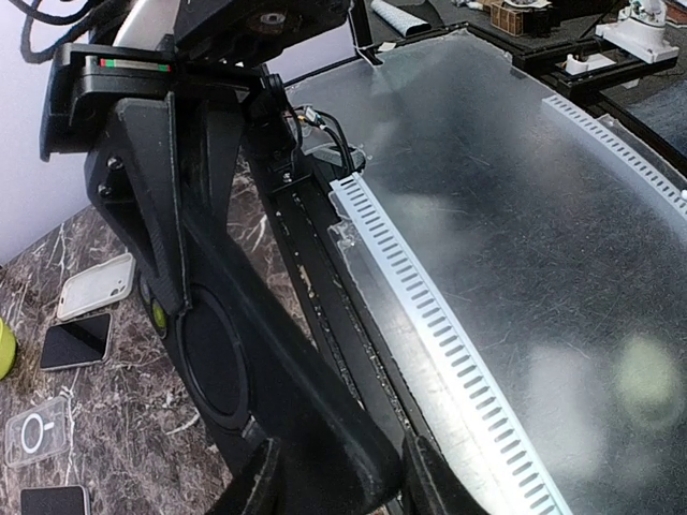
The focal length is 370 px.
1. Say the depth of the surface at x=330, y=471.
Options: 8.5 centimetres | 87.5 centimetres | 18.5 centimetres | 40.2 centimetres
8.5 centimetres
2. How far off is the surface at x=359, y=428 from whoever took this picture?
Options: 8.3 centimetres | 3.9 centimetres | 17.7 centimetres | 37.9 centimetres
8.3 centimetres
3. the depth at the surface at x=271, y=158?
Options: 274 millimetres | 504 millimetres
504 millimetres
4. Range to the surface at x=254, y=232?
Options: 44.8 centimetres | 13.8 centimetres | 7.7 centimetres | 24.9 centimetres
44.8 centimetres
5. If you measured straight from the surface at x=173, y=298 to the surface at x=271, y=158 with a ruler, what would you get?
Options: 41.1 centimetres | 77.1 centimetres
41.1 centimetres
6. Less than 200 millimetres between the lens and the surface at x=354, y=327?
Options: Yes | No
No
